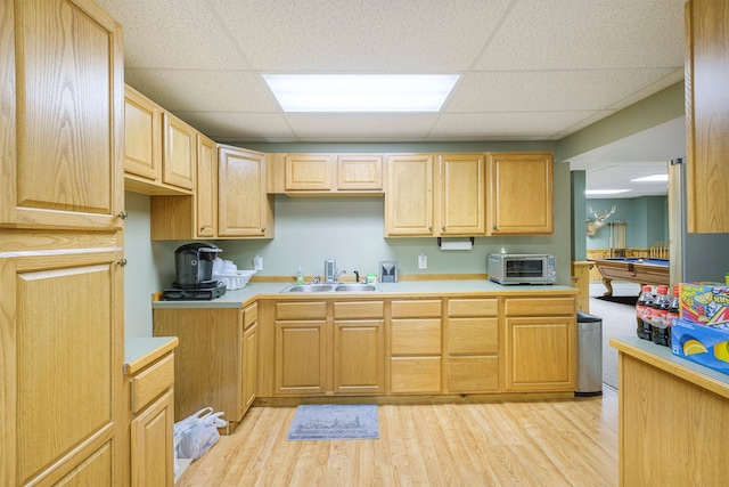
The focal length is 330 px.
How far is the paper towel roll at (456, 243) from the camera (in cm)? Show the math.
Edges: (439, 244), (473, 244)
Physical span ≈ 34.5 cm
Span in pixels = 473 - 439 = 34 px
Distance from the camera = focal length * physical span / span in pixels = 330 * 34.5 / 34 = 334.9 cm
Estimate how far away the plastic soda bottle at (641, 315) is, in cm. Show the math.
Edges: (646, 285), (642, 339)
Physical span ≈ 24.3 cm
Span in pixels = sqrt((646 - 642)^2 + (339 - 285)^2) = 54 px
Distance from the camera = focal length * physical span / span in pixels = 330 * 24.3 / 54 = 148.5 cm
